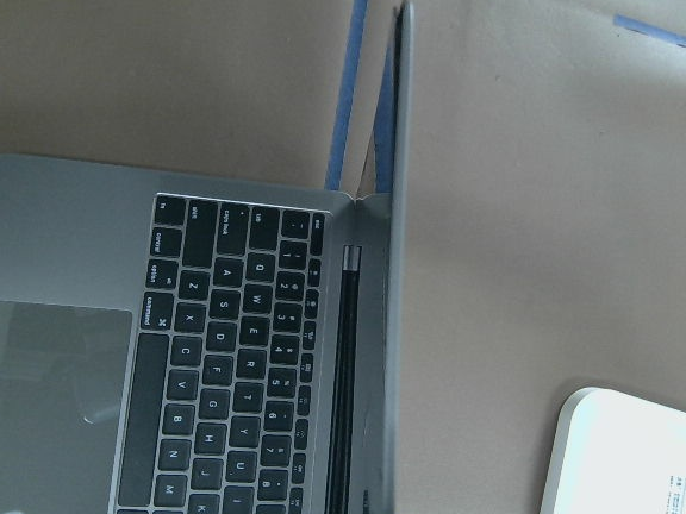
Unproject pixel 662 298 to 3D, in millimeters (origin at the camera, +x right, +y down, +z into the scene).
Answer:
(239, 31, 414)

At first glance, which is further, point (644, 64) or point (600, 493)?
point (644, 64)

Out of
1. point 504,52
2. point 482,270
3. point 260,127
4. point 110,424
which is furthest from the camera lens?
point 504,52

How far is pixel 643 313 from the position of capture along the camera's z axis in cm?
40.8

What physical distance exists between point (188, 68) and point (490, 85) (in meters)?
0.211

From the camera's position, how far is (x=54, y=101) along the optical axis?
0.329 metres

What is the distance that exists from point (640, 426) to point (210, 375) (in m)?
0.297

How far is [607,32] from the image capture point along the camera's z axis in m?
0.435

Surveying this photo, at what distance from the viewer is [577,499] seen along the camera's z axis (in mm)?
367

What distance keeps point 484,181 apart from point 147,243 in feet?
0.751

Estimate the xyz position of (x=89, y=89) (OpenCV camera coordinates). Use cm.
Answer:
(-15.3, -10.1, 33.5)

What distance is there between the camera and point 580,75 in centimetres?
42.3

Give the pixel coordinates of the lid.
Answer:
(398, 210)

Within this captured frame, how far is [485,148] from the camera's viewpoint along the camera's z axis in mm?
395

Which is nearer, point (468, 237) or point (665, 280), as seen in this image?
point (468, 237)

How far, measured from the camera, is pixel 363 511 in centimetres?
16.5

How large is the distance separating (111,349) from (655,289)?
37.9 centimetres

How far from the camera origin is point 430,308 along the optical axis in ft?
1.210
